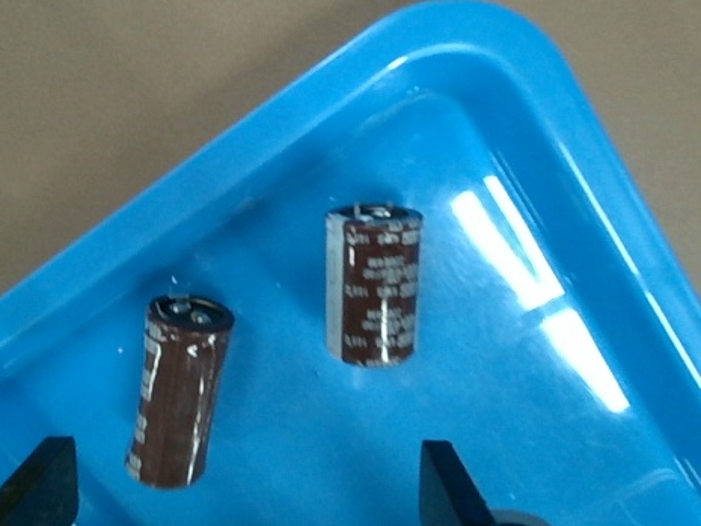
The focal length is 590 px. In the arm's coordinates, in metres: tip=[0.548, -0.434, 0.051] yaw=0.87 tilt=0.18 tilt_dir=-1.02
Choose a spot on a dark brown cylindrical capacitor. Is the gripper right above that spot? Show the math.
Dark brown cylindrical capacitor: pixel (187, 327)
Where the gripper would land: (265, 383)
Gap right in the image ≈ -0.022 m
Gap up in the image ≈ 0.031 m
Image right, in the arm's axes = (cos(yaw), sin(yaw)) = (cos(0.87), sin(0.87)) = (0.645, 0.764)
Image up, in the arm's axes = (-sin(yaw), cos(yaw)) = (-0.764, 0.645)
Move = gap right × image right + gap up × image up = -0.022 × (0.645, 0.764) + 0.031 × (-0.764, 0.645) = (-0.038, 0.003) m
Goal = tip + move = (0.548, -0.434) + (-0.038, 0.003) = (0.510, -0.431) m
Distance to move = √((-0.038)² + 0.003²) = 0.038 m
Lined up (within 0.02 m)? 0.038 ≥ 0.02, so no
